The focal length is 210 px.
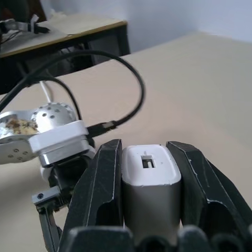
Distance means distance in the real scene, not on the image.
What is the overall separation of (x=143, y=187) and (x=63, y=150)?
11.9 cm

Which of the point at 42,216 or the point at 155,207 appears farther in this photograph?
the point at 42,216

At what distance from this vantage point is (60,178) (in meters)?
0.202

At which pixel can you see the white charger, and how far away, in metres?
(150, 181), 0.072 metres

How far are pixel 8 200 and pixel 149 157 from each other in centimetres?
27.6

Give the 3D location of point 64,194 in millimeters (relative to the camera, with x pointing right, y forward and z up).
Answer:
(-60, 202, -67)

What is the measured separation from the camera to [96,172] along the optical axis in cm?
6.9

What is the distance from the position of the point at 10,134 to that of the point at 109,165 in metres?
0.207

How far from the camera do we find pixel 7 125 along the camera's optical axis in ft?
0.803

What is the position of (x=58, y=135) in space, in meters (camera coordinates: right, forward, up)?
(-0.056, 0.173, -0.008)

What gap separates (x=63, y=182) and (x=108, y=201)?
15.6cm

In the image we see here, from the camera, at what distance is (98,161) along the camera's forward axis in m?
0.074

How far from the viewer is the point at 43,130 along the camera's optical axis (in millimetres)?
248

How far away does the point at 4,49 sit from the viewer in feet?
3.856

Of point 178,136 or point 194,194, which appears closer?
point 194,194

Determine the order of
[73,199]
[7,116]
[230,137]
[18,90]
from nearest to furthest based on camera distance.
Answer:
[73,199] → [18,90] → [7,116] → [230,137]

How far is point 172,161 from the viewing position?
3.23 inches

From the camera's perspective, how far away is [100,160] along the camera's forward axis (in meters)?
0.075
